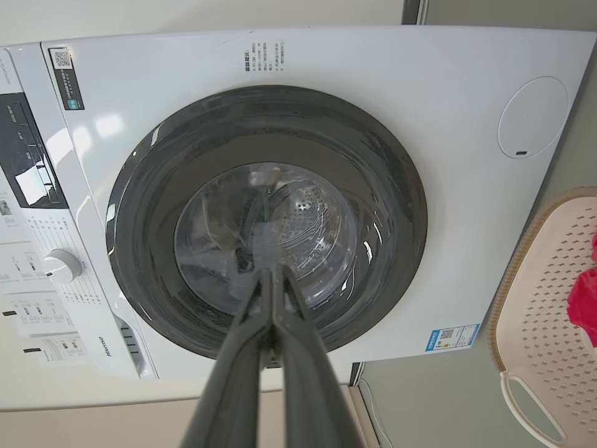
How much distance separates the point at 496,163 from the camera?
0.528 m

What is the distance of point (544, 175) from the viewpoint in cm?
55.5

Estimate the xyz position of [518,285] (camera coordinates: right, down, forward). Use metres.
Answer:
(0.316, 0.089, 0.462)

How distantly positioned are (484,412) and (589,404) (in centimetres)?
37.4

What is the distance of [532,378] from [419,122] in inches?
16.18

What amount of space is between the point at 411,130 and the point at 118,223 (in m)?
0.459

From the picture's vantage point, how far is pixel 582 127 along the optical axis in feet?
1.703

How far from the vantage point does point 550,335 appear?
0.490 metres

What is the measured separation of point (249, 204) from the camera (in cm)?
52.6

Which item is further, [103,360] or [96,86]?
[103,360]

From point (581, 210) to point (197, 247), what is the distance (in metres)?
0.532

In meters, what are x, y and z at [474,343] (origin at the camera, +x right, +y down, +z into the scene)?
(0.422, 0.288, 0.752)

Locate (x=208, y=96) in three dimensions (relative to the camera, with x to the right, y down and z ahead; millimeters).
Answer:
(-117, -164, 400)

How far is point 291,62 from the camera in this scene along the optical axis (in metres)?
0.404

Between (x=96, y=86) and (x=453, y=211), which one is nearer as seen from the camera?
(x=96, y=86)

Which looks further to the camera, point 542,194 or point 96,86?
point 542,194

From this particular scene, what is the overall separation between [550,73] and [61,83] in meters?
0.690

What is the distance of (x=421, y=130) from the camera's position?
48.0cm

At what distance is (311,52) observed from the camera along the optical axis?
40.5 cm

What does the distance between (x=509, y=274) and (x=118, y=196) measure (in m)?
0.574

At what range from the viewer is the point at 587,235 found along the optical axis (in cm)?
41.1
